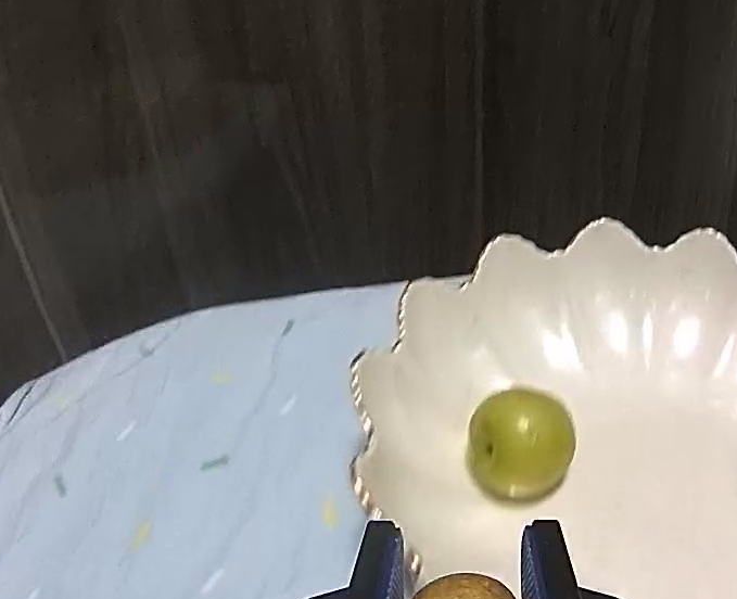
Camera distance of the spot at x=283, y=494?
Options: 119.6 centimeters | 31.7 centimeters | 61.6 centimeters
31.7 centimeters
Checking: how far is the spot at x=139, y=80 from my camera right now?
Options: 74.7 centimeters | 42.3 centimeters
42.3 centimeters
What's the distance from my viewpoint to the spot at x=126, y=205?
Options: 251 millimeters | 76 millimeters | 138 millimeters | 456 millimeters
456 millimeters
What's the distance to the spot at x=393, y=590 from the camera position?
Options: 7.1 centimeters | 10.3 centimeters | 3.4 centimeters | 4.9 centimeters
10.3 centimeters
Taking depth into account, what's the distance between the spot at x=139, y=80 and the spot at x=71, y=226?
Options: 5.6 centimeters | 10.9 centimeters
10.9 centimeters
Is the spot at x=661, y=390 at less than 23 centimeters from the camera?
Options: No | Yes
No
